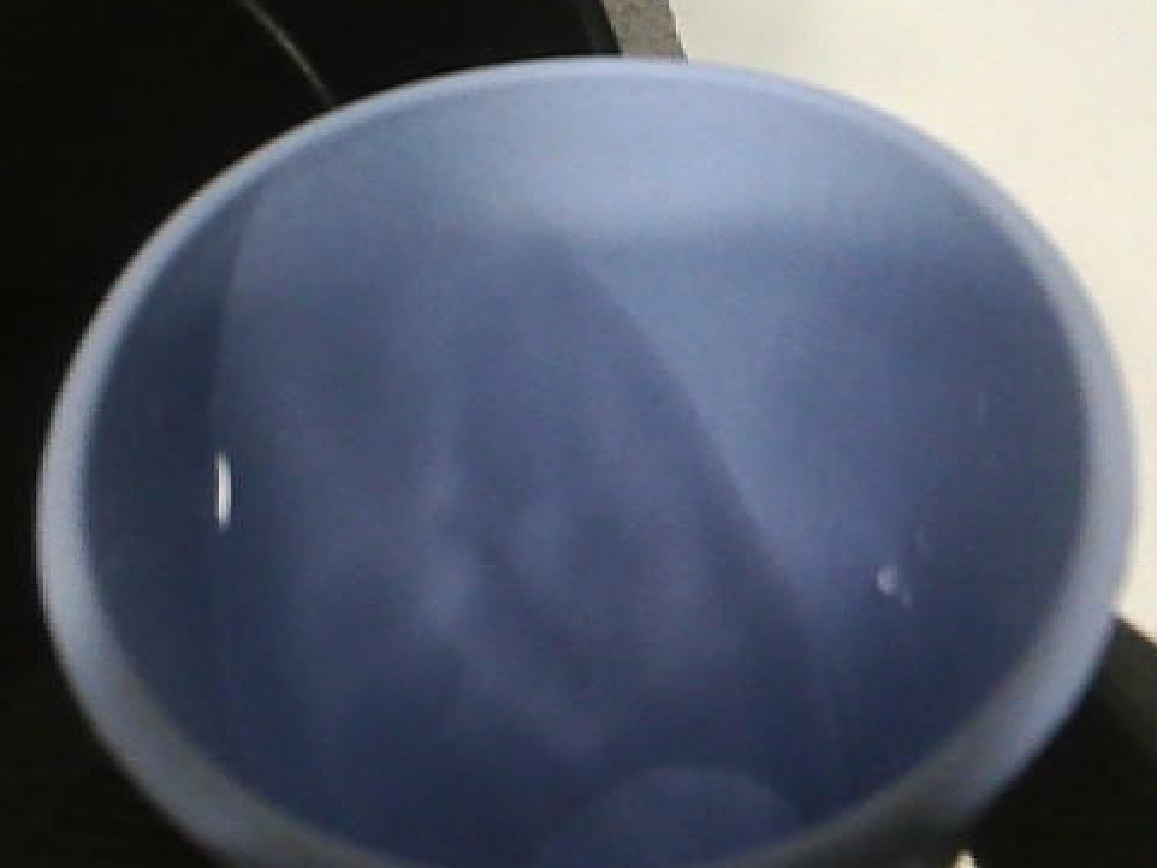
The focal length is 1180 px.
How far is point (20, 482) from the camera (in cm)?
23.9
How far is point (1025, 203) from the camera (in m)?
0.357
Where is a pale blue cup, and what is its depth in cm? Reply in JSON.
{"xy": [588, 472], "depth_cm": 15.3}
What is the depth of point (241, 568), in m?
0.118
